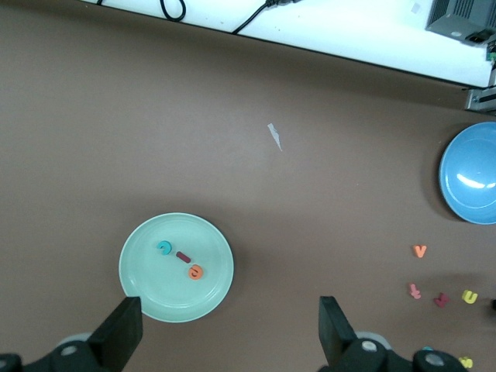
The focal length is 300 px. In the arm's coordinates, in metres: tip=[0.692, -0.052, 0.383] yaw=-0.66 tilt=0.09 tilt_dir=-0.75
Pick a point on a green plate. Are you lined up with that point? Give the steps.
Green plate: pixel (153, 275)
Spot straight below the gripper: (226, 203)
Offset right in the picture: about -0.136 m
Offset up in the picture: about -0.125 m
Picture right, in the arm's axes = (cos(yaw), sin(yaw)) = (cos(-0.66), sin(-0.66)) = (0.790, -0.613)
Picture up, in the arm's axes = (-sin(yaw), cos(yaw)) = (0.613, 0.790)
Move = offset right * picture right + offset up * picture up = -0.136 * (0.790, -0.613) + (-0.125) * (0.613, 0.790) = (-0.184, -0.015) m
New position = tip + move = (0.692, -0.052) + (-0.184, -0.015) = (0.508, -0.067) m
Length of the move = sqrt((-0.184)^2 + (-0.015)^2) = 0.185 m
Lined up (within 0.02 m)? 0.185 >= 0.02, so no
